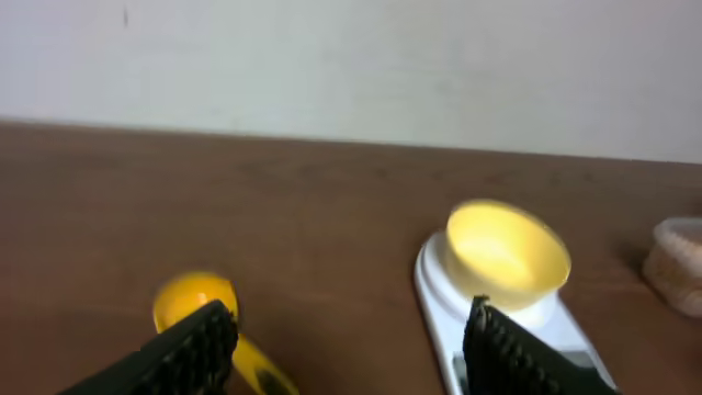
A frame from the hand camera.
In a straight line, how far is the yellow spoon from the fingertips?
=> 26.2 cm
Measure the sideways offset of the white scale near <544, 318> from the jaws.
=> 18.6 cm right
Please estimate the fingertips' distance from the pale yellow bowl near <508, 259>.
=> 34.2 cm
Find the depth of the white scale.
=> 34.4 cm
